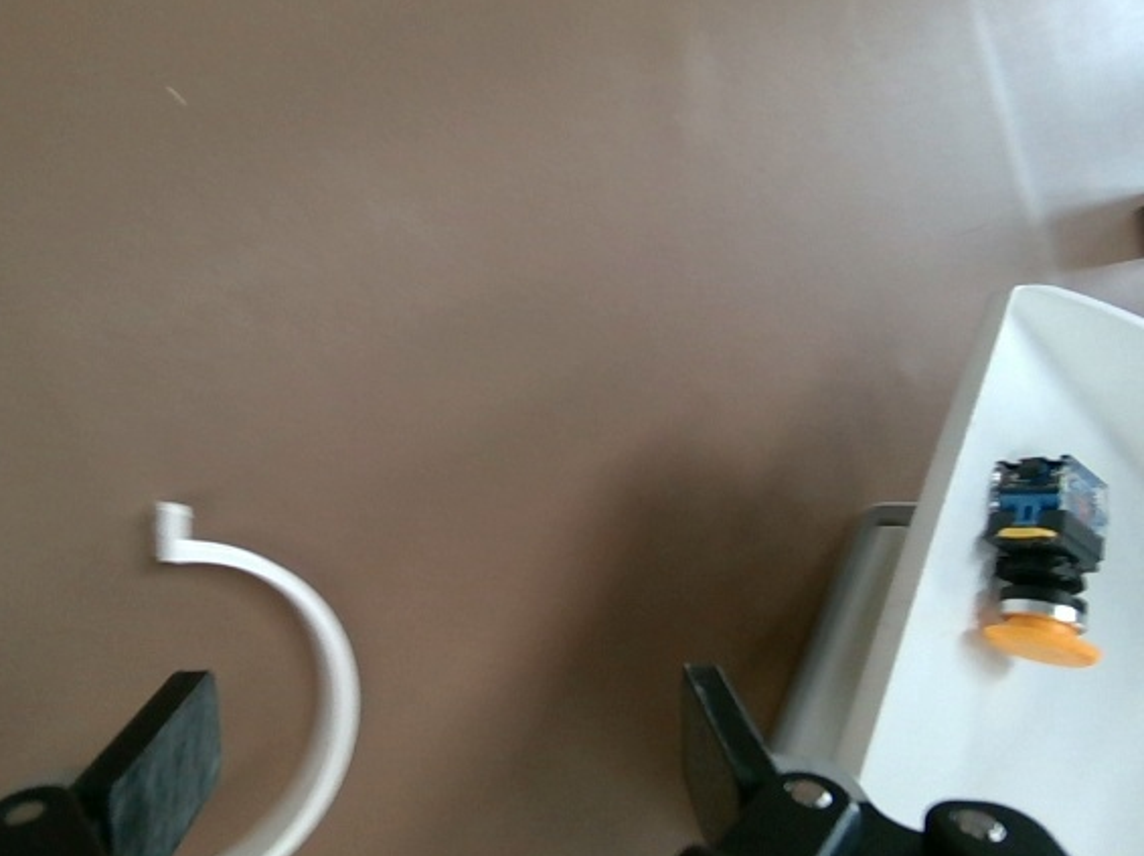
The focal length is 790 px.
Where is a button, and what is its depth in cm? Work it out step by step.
Pixel: (1045, 575)
Endpoints: (1034, 660), (1047, 458)
Span in the image = sqrt((1047 - 1034)^2 + (660 - 458)^2) = 202 px
True span ≈ 9.2 cm
Distance = focal length * true span / span in the image = 790 * 9.2 / 202 = 36.0 cm
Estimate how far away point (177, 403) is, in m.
0.37
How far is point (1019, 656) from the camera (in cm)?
35.1
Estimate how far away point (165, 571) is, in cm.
36.3
